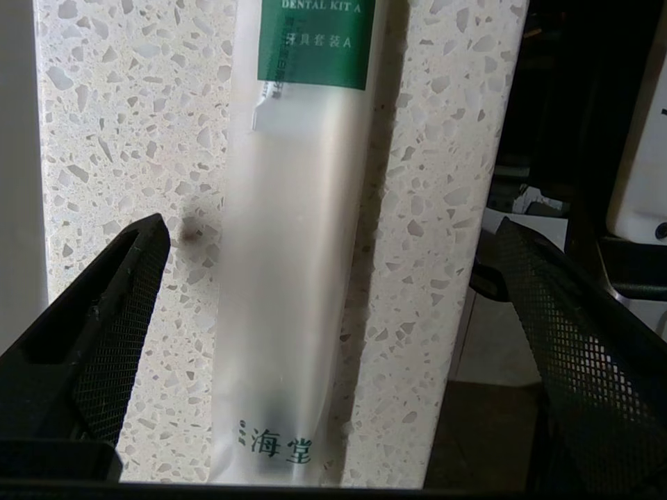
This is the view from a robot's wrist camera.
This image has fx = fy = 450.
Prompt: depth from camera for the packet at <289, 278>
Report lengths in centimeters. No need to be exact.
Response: 12 cm.

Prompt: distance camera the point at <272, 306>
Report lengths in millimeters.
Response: 127 mm.

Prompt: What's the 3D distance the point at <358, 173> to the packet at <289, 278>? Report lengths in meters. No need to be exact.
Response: 0.03 m.

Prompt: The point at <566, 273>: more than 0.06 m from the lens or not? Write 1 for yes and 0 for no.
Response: 1

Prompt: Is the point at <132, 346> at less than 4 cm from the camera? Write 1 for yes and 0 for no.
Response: 0

